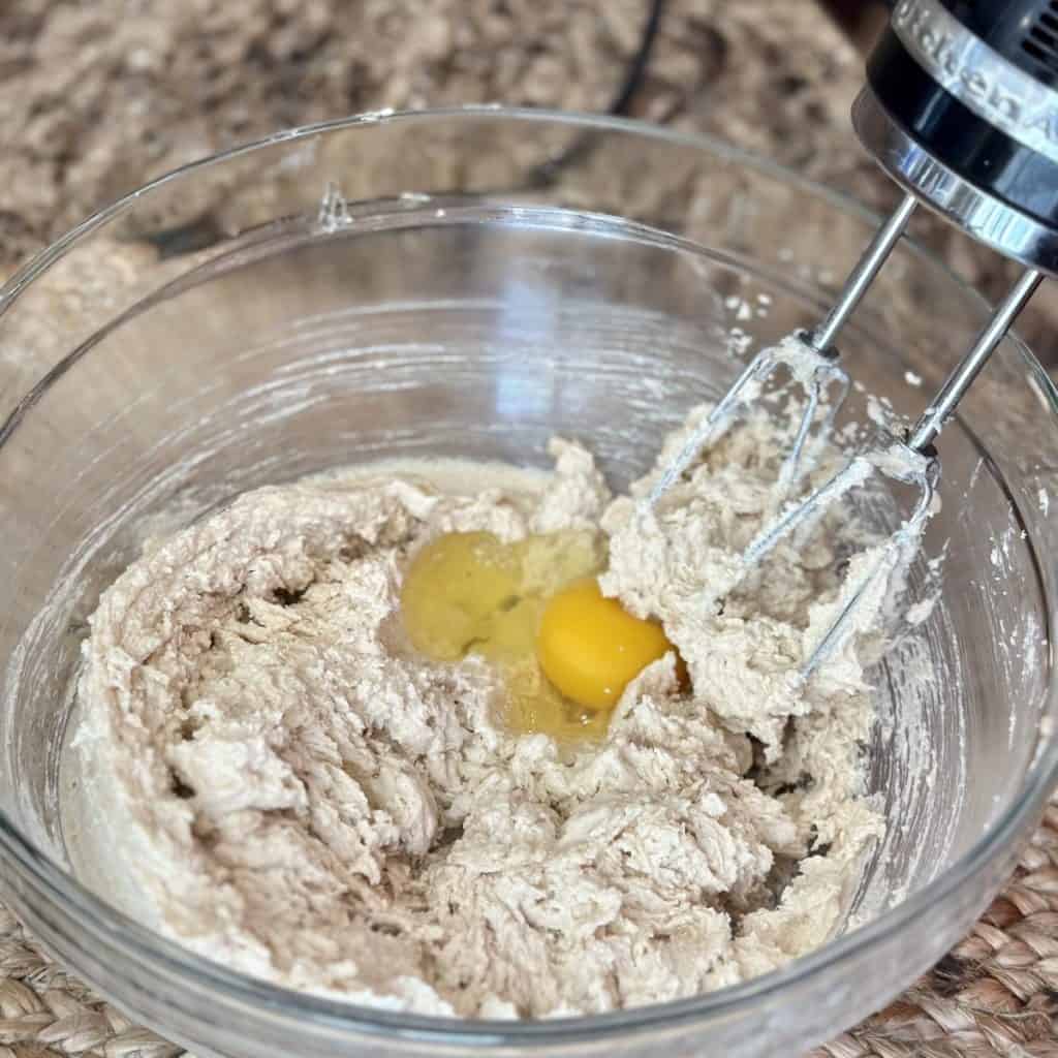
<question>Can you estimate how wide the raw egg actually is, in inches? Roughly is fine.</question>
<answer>Roughly 3in.</answer>
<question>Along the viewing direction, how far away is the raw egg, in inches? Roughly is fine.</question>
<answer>I'd say 22in.</answer>
